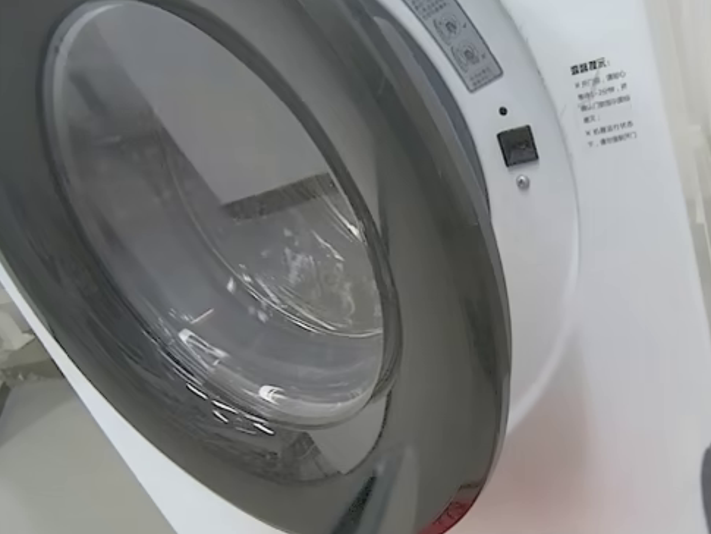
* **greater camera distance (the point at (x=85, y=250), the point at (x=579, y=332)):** The point at (x=85, y=250)
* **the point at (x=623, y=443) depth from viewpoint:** 47.4 cm
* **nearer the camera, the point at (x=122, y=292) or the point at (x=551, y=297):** The point at (x=551, y=297)
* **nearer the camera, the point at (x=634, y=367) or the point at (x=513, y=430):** The point at (x=634, y=367)
